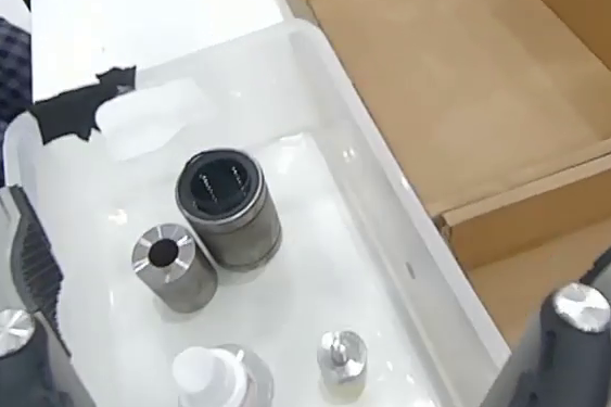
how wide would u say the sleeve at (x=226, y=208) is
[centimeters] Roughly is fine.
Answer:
Something like 5 cm.
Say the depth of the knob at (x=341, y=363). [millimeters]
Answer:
The depth is 284 mm.
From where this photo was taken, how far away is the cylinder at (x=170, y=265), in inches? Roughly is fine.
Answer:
Roughly 12 in.
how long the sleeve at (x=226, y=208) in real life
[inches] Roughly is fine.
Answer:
Around 3 in, longest side.
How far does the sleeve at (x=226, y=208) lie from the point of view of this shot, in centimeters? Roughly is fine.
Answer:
About 29 cm from the camera.
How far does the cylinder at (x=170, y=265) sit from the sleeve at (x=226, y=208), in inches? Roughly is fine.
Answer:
2 in
